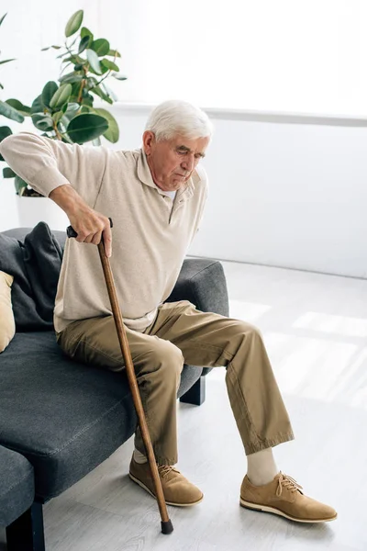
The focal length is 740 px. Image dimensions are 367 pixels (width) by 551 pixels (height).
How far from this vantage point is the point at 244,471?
232 centimetres

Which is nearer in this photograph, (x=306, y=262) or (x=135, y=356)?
(x=135, y=356)

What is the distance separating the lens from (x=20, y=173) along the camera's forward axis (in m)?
1.99

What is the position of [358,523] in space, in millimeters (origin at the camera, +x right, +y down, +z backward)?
(488, 693, -2057)

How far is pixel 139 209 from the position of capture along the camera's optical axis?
2.17 m

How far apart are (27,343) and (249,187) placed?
272 centimetres

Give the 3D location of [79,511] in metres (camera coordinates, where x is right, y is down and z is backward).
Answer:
(-0.29, 0.66, -2.08)

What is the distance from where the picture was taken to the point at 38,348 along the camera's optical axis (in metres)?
2.27

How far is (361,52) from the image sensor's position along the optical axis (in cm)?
424

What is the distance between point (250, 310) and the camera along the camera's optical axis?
3.88 meters

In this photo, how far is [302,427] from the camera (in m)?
2.62

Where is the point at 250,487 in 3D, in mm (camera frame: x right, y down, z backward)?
(194, 608, -2117)

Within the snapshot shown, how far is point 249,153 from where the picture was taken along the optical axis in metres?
4.69

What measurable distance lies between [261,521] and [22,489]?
734 mm

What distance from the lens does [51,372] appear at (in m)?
2.08

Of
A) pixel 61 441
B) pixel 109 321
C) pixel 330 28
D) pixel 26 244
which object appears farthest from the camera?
pixel 330 28

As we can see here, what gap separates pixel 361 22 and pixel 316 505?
3.07 meters

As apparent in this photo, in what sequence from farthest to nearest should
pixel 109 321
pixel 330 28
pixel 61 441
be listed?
1. pixel 330 28
2. pixel 109 321
3. pixel 61 441

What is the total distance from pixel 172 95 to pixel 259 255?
120cm

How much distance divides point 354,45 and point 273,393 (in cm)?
282

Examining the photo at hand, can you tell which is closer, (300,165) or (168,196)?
(168,196)

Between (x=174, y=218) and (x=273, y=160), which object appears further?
(x=273, y=160)

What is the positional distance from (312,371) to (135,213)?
1336 mm
